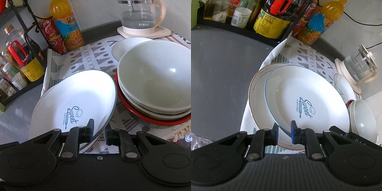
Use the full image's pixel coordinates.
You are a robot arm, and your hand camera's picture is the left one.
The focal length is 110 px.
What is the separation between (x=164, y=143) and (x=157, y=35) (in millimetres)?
462

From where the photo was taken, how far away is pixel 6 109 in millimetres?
395

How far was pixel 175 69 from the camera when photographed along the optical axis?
0.586ft

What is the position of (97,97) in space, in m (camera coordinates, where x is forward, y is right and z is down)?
(0.193, 0.003, 0.003)

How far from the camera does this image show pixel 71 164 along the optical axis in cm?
4.8

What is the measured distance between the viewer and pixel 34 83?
1.274 ft

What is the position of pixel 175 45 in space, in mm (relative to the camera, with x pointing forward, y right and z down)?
(157, 157, -102)

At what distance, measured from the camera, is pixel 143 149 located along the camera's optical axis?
6.3cm

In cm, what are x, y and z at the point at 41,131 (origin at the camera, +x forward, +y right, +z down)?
(17.8, -10.2, 6.5)

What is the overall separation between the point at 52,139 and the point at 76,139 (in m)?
0.019

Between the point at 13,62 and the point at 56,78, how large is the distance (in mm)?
211

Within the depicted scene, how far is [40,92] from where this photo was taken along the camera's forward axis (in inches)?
14.64

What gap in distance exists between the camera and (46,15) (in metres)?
0.364

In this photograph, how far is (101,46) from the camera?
0.418 meters

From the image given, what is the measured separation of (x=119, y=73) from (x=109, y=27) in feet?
1.443

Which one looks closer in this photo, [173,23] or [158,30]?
[158,30]

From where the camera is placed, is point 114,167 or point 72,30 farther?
point 72,30

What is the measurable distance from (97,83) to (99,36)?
1.246ft

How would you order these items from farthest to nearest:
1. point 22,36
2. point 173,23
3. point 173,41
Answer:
point 173,23 → point 173,41 → point 22,36

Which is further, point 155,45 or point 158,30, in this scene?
point 158,30

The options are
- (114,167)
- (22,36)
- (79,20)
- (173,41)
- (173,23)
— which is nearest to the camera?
(114,167)

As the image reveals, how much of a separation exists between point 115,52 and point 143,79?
16.1 centimetres

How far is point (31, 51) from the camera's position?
0.289m
